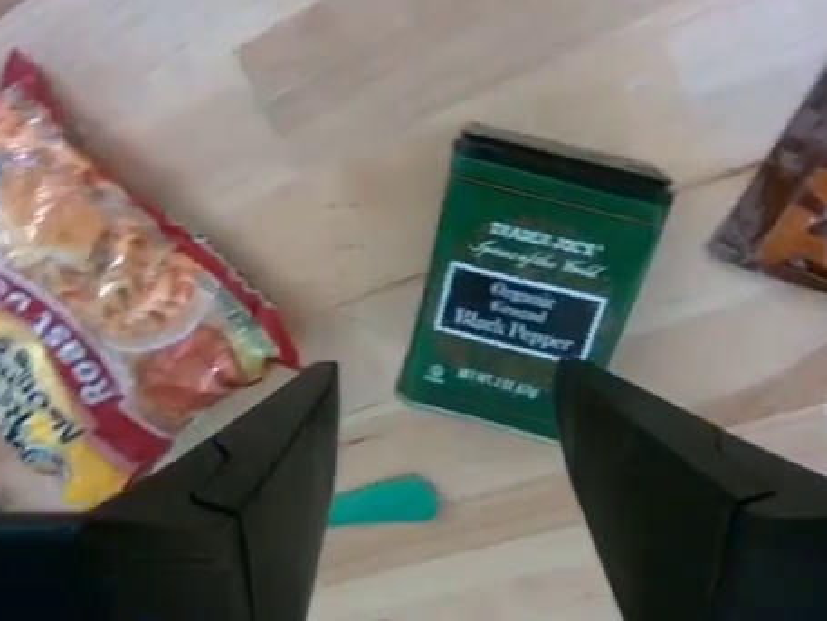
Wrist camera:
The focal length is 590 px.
**Question:** In your own frame, how far and which ways do you need to move to touch the green pepper tin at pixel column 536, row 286 (metres)?
**Answer:** 0.025 to the right, 0.001 up, 0.054 forward

